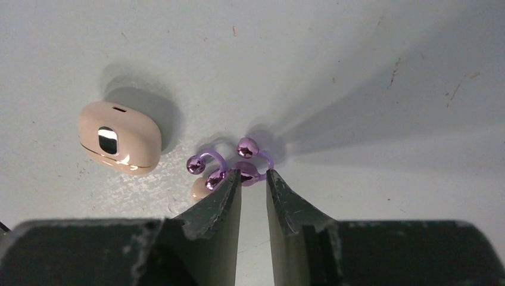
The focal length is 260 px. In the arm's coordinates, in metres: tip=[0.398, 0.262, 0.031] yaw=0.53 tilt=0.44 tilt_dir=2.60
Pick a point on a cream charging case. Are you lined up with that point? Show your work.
Cream charging case: pixel (119, 134)
Where the gripper would land: (258, 160)
Offset right in the image ≈ -0.080 m
Offset up in the image ≈ 0.019 m
Image right, in the arm's axes = (cos(yaw), sin(yaw)) = (cos(0.53), sin(0.53)) = (0.863, 0.506)
Image up, in the arm's axes = (-sin(yaw), cos(yaw)) = (-0.506, 0.863)
Move = offset right × image right + offset up × image up = -0.080 × (0.863, 0.506) + 0.019 × (-0.506, 0.863) = (-0.079, -0.024) m
New position = tip + move = (0.398, 0.262) + (-0.079, -0.024) = (0.319, 0.238) m
Length of the move = √((-0.079)² + (-0.024)²) = 0.083 m
Lined up (within 0.02 m)? 0.083 ≥ 0.02, so no
